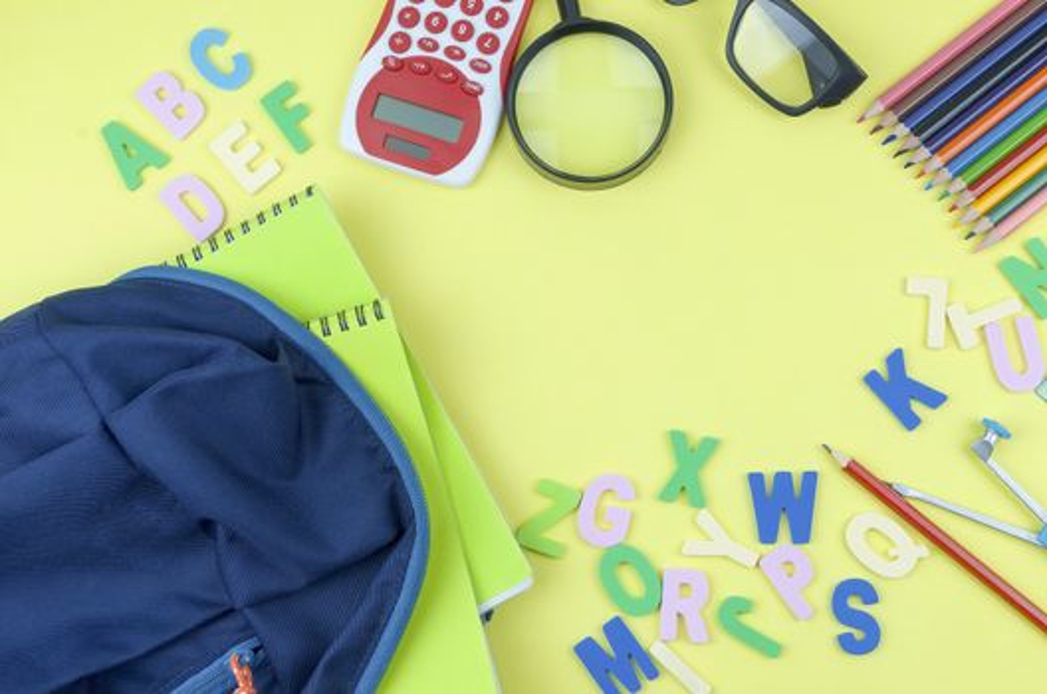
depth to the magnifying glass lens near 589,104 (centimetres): 71.9
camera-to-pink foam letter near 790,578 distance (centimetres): 69.0
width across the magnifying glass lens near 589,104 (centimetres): 6.9
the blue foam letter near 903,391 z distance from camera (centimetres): 69.8
